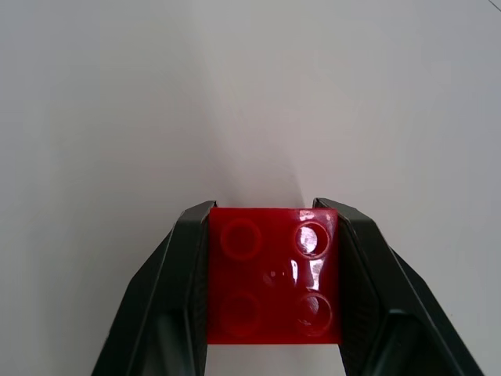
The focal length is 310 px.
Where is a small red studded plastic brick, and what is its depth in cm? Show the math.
Position in the image: (274, 276)
Edge pixels: (273, 208), (273, 343)
Apparent size = 343 - 208 = 135 px
Actual size ≈ 3.1 cm
Depth = focal length × actual size / apparent size = 310 × 3.1 / 135 = 7.1 cm
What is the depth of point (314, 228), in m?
0.074
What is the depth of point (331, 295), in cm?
7.2
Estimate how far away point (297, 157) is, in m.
0.118
